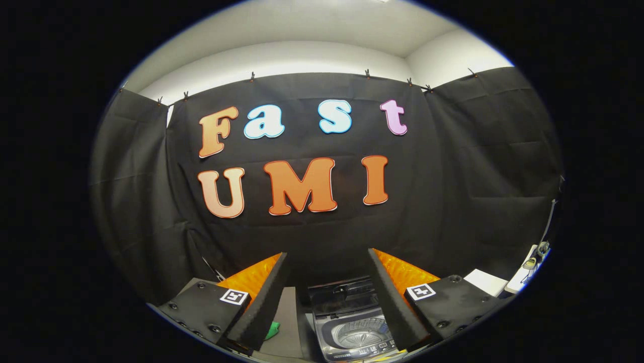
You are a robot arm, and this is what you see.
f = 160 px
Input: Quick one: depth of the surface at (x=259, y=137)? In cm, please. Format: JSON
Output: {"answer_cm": 87.6}
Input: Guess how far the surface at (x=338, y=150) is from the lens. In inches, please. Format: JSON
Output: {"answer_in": 36.5}
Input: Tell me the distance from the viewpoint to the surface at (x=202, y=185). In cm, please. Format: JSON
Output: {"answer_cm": 84.9}
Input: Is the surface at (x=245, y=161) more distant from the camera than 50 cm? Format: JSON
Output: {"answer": true}
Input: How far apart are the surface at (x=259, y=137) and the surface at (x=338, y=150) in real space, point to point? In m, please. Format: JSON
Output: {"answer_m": 0.474}
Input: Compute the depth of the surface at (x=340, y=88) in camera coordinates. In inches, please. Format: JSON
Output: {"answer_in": 36.3}
